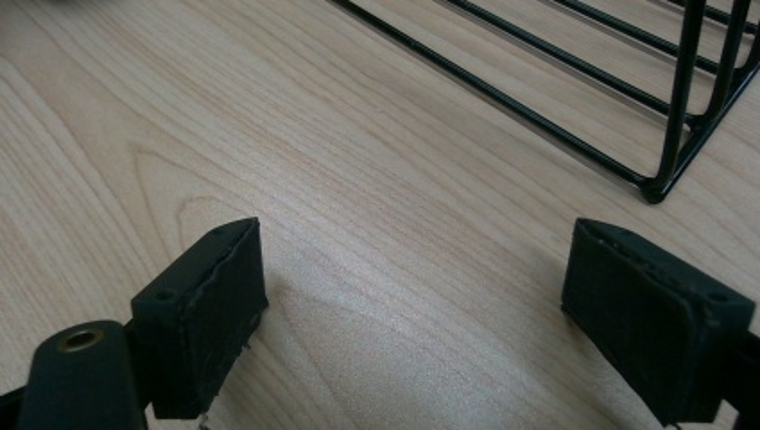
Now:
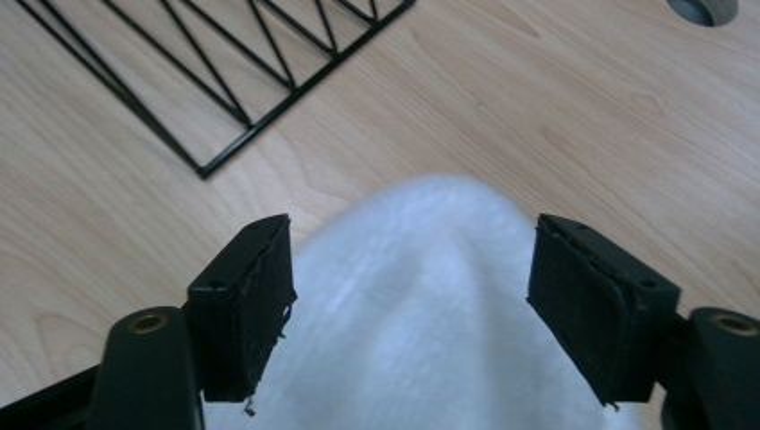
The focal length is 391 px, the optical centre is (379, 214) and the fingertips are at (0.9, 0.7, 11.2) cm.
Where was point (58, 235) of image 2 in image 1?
[446, 291]
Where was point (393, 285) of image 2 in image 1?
out of view
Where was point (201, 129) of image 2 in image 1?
[612, 132]
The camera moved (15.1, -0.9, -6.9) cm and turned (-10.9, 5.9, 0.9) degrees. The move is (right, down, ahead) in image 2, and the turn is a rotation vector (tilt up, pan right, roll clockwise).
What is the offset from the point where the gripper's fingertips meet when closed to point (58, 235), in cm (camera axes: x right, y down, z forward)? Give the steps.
Same point in image 1: (446, 291)
Lens distortion: small
Corrected for the turn = (446, 291) rotated by (10.9, -5.9, -0.9) degrees = (405, 214)
Disparity in x = 405 - 58 = 347 px
Pixels from centre = 405 - 379 = 26 px
Depth = (focal length · move right - pixels from centre · move ahead) / disparity = (391 · 15.1 - 26 · (-6.9)) / 347 = (5904.1 - (-179.4)) / 347 = 6083.5 / 347 = 17.5 cm
Right of the camera = (x - centre x) · depth / focal length = (58 - 379) · 17.5 / 391 = -14.4 cm
Down from the camera = (y - centre y) · depth / focal length = (235 - 214) · 17.5 / 391 = 0.9 cm
From the fingertips = (right, down, depth) - fingertips = (-14.4, 0.9, 17.5) - (0.9, 0.7, 11.2) = (-15.3, 0.2, 6.3) cm
Between the fingers? no
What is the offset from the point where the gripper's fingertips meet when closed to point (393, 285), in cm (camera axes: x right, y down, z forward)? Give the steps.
Same point in image 1: out of view, so can't triangulate
Estimated depth ≈ 17.7 cm
Right of the camera = (x - centre x) · depth / focal length = (393 - 379) · 17.7 / 391 = 0.6 cm
Down from the camera = (y - centre y) · depth / focal length = (285 - 214) · 17.7 / 391 = 3.2 cm
From the fingertips = (right, down, depth) - fingertips = (0.6, 3.2, 17.7) - (0.9, 0.7, 11.2) = (-0.3, 2.5, 6.5) cm
Between the fingers? no
